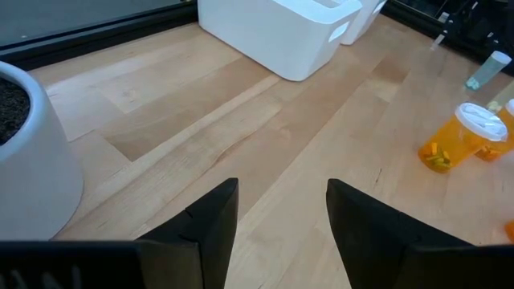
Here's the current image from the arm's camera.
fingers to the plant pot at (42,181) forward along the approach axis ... 1.9 centimetres
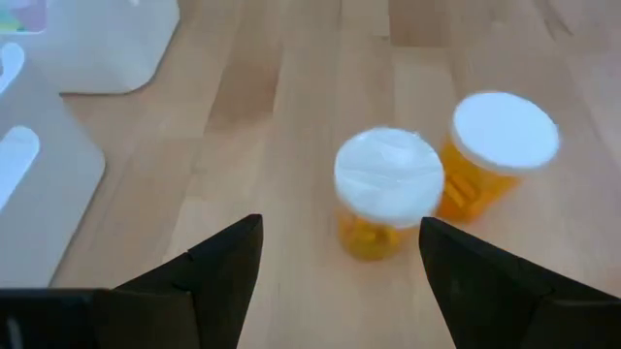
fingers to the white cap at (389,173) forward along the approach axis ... 1.9 centimetres
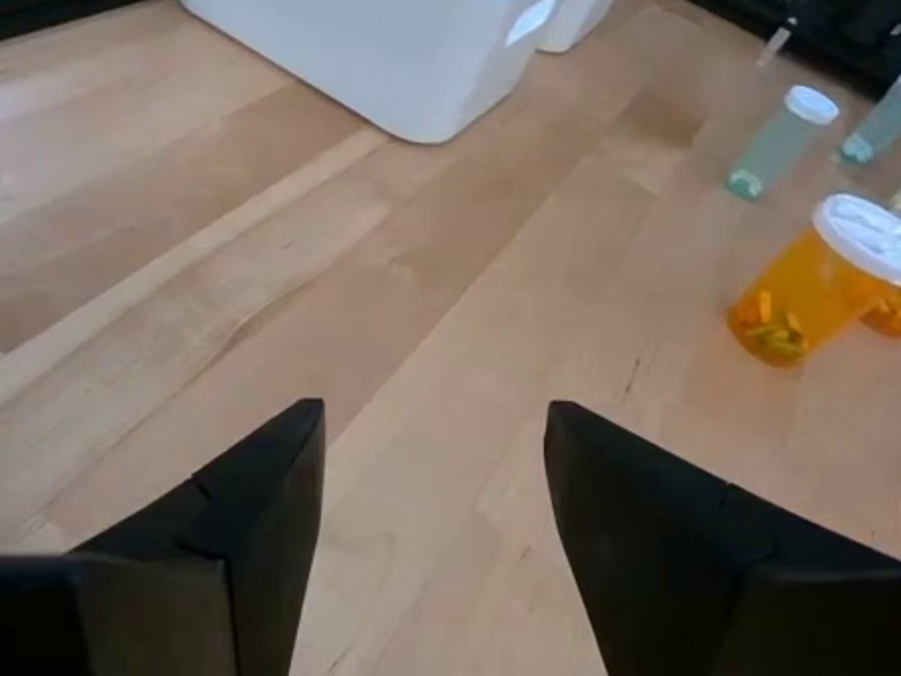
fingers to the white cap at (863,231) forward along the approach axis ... 14.9 centimetres
